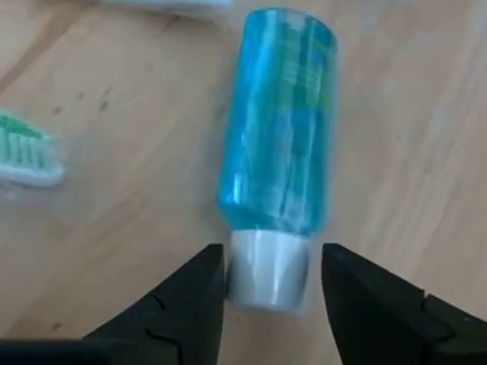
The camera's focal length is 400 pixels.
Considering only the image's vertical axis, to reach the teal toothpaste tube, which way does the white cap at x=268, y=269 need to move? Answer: Up.
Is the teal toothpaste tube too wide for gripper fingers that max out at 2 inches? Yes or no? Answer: No.
